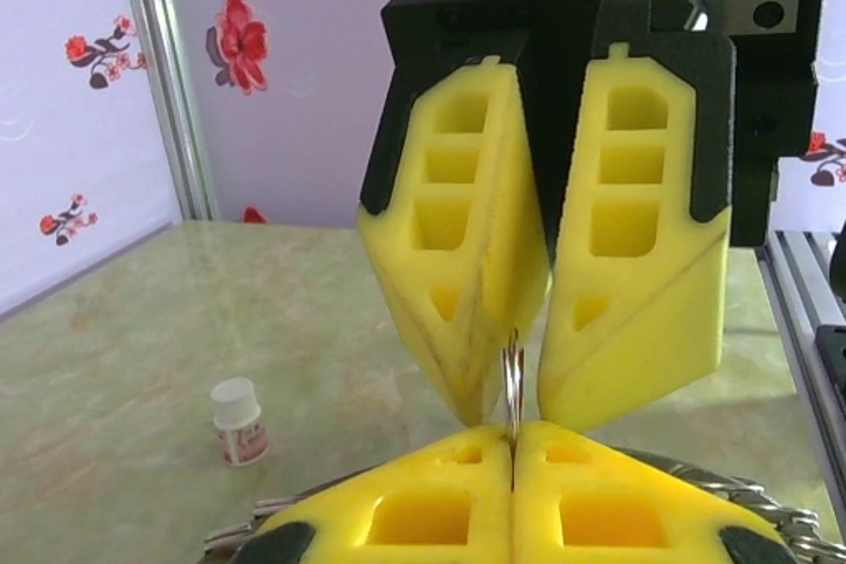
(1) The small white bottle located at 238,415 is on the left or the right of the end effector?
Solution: left
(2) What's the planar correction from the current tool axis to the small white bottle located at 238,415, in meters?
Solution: 0.174 left and 0.239 down
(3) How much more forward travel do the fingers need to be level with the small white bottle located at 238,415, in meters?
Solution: 0.222
